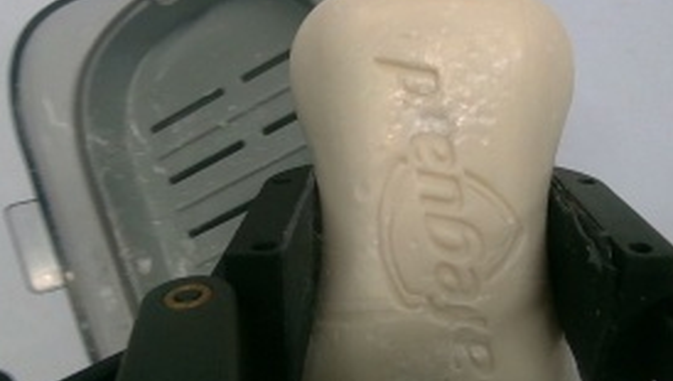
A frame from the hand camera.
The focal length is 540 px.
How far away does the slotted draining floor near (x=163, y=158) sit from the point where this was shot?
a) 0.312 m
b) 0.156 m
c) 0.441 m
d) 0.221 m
b
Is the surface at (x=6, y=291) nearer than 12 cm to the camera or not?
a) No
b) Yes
a
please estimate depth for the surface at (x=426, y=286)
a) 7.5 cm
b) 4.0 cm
a
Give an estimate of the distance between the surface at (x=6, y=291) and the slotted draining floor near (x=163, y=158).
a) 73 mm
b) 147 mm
a
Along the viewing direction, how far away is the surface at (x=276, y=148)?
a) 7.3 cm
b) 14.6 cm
b
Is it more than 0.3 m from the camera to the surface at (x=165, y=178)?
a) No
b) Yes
a
